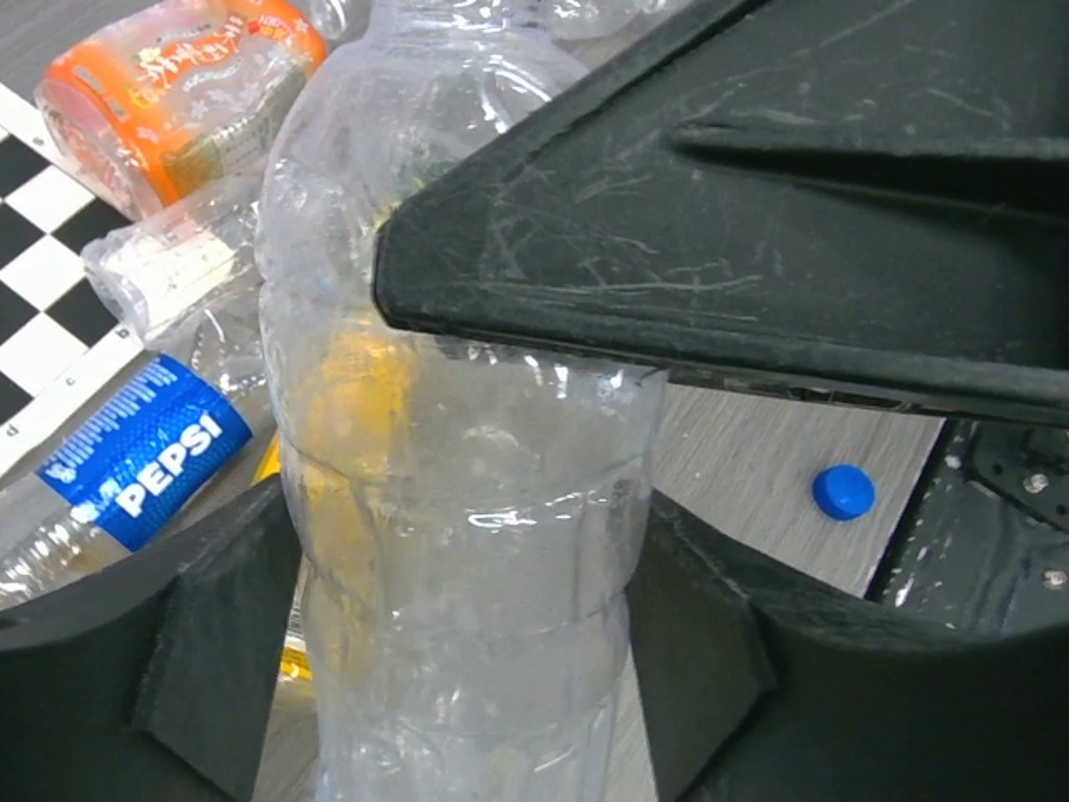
The blue cap lies at roughly 39.7 centimeters from the camera.
Judging by eye, the bottle near <465, 446> is 10.0 centimeters from the camera.
To grasp the blue cap, the gripper must open about 3.3 centimeters.
